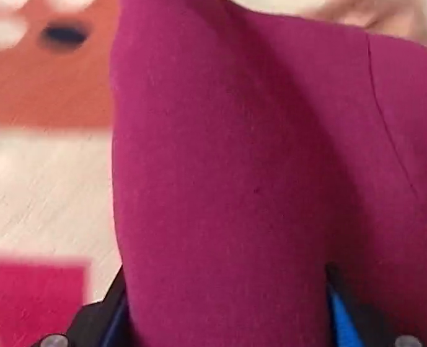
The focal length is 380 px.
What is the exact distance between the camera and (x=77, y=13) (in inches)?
10.10

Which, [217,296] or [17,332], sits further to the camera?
[17,332]

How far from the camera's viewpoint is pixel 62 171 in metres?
0.21

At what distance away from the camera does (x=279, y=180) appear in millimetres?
113

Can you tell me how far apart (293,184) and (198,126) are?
0.03 meters

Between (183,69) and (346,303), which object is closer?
(346,303)

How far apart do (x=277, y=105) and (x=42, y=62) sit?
0.18 metres

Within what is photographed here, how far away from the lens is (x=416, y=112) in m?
0.16

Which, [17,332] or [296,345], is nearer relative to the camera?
[296,345]

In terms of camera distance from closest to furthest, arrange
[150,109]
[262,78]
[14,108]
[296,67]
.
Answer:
[150,109], [262,78], [296,67], [14,108]

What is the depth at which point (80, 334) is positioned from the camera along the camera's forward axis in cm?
8.2

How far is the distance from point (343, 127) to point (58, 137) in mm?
165

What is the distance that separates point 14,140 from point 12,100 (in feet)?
0.10

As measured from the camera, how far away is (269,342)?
3.48 inches

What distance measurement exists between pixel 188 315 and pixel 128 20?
116 mm

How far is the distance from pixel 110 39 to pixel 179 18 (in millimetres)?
138

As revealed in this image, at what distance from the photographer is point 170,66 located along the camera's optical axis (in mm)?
128

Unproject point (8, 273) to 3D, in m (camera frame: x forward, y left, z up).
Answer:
(0.176, 0.109, -0.053)

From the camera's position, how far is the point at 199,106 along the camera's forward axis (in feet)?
0.39

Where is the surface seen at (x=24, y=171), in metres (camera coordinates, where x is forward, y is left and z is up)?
(0.205, 0.111, 0.001)

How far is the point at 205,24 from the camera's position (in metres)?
0.14

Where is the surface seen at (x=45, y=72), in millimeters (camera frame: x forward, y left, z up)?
(235, 114, 68)

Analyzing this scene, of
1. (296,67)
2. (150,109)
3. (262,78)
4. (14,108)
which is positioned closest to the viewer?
(150,109)
